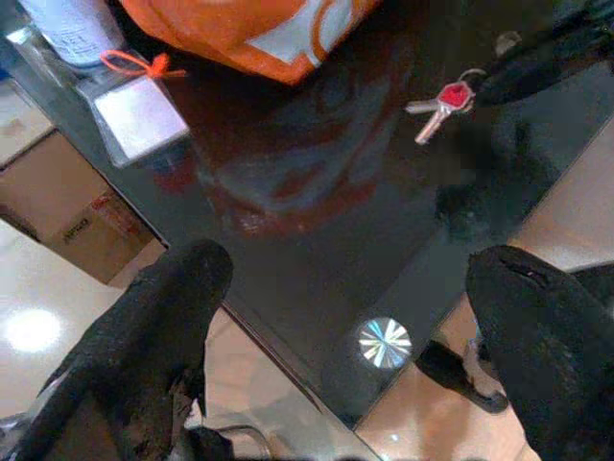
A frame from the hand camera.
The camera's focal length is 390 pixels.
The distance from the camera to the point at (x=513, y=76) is 21.0cm.
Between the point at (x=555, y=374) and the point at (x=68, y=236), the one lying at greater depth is the point at (x=68, y=236).
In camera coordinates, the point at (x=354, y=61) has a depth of 32.3cm.
